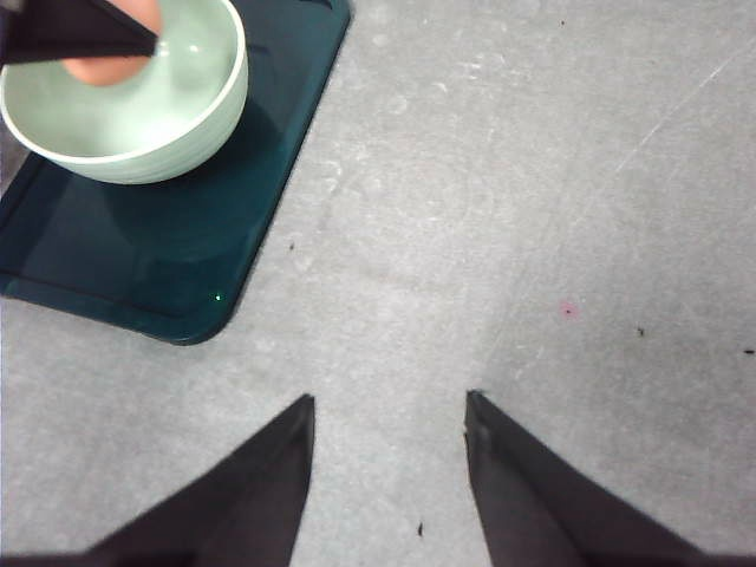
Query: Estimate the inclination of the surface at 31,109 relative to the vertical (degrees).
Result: approximately 24°
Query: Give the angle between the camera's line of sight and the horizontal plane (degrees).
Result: approximately 68°
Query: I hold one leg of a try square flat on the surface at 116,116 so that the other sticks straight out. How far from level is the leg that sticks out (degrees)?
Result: approximately 58°
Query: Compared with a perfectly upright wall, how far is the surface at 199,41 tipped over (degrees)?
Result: approximately 29°
